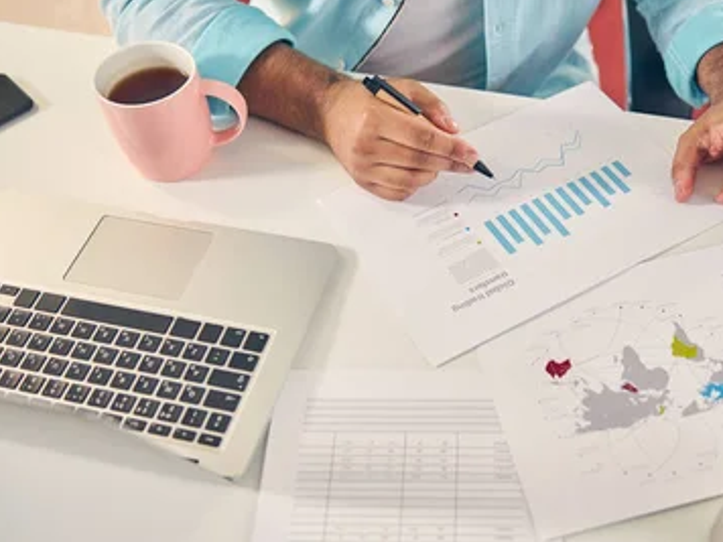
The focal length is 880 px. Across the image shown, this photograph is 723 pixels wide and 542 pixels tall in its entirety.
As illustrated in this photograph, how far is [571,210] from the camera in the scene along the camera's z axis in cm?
77

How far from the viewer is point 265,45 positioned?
0.87 meters

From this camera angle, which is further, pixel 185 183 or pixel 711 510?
pixel 185 183

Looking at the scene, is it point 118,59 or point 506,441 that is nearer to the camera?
point 506,441

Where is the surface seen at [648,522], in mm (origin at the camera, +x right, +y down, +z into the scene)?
(201, 177, 596)

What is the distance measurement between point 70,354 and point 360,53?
0.52 metres

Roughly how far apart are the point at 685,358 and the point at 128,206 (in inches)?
19.6

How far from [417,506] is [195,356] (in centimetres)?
21

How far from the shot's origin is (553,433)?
2.09 ft

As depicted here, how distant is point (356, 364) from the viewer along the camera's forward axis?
2.27 ft

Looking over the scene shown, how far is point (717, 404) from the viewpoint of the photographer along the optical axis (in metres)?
0.64

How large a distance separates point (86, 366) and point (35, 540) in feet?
0.43

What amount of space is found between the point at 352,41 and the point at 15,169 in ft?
1.32

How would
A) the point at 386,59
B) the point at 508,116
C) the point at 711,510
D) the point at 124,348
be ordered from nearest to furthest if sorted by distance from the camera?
the point at 711,510 < the point at 124,348 < the point at 508,116 < the point at 386,59

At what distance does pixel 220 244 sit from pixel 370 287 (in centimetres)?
14

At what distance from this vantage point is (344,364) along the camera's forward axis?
0.69 metres

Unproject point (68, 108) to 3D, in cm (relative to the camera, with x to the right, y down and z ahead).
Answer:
(-28, -16, 89)

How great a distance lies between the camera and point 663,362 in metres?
0.66

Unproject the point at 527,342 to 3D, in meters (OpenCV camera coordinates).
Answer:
(0.13, 0.06, 0.69)

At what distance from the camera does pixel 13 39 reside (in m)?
0.95

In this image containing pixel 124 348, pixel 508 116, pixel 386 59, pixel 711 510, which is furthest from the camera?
pixel 386 59

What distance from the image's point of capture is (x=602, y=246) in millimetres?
740
